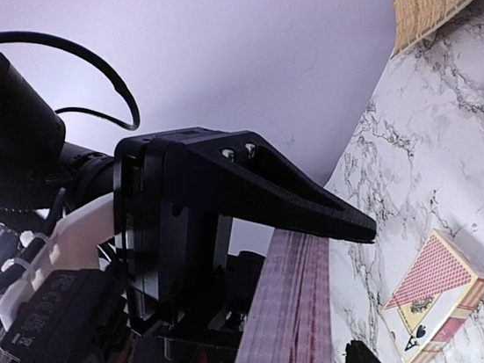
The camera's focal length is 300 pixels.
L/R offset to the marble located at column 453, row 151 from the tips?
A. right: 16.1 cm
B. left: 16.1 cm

A

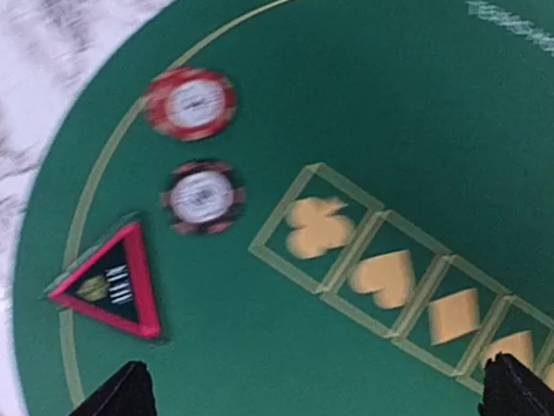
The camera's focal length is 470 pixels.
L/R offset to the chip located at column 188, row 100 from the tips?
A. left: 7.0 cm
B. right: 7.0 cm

A

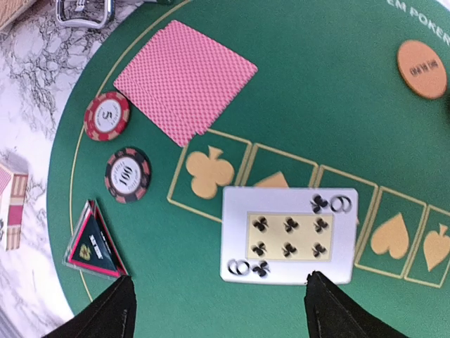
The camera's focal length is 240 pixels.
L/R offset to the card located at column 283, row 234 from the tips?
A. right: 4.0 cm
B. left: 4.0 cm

A

